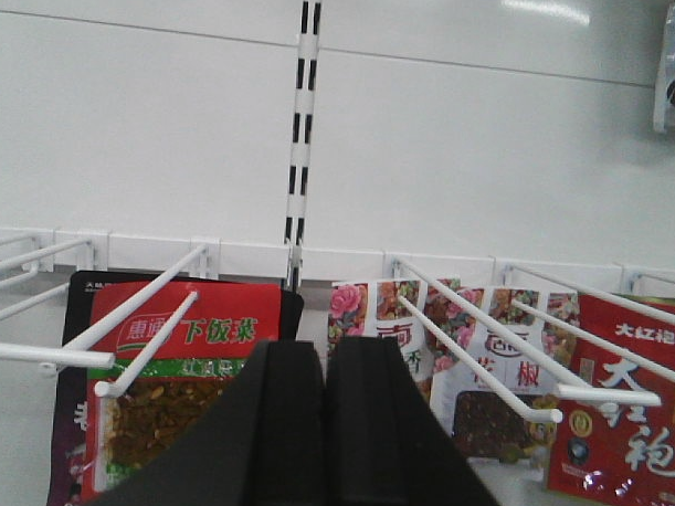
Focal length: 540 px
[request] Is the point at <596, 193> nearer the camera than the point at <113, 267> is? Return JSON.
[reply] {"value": false}
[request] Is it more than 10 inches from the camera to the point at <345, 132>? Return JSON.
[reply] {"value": true}
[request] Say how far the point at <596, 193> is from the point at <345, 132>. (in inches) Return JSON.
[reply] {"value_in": 10.5}
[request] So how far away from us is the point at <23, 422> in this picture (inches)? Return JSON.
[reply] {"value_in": 20.4}
